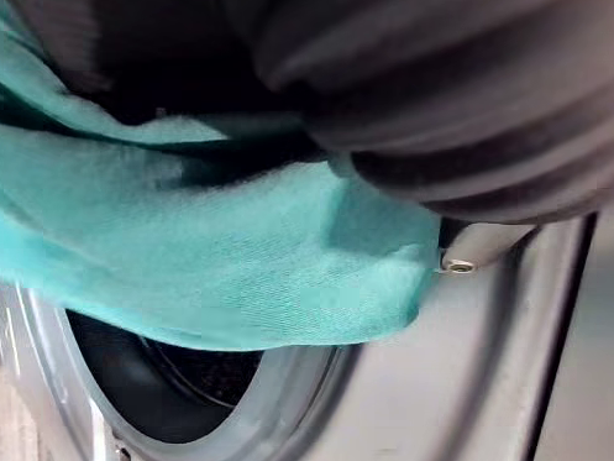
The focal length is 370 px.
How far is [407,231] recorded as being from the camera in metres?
0.088

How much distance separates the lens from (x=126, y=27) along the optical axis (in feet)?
0.215

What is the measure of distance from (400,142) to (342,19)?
0.053 ft

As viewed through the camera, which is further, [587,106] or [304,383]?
[304,383]

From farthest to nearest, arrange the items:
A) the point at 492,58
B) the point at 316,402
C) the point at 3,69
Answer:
the point at 316,402
the point at 3,69
the point at 492,58

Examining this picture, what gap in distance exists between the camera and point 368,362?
116 mm

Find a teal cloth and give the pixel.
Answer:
[195, 250]

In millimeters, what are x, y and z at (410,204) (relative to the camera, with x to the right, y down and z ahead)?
(23, -6, 85)

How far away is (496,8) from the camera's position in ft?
0.129

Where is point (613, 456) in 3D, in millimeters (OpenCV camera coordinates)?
(63, 47, 76)

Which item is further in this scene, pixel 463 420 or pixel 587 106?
pixel 463 420

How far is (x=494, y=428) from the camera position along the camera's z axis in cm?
9.0

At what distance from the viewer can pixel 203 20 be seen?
64 mm

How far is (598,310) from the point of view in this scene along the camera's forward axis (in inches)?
3.14

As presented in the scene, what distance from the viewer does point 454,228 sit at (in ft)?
0.275

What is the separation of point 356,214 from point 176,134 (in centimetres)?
4.2

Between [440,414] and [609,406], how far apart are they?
0.122 ft
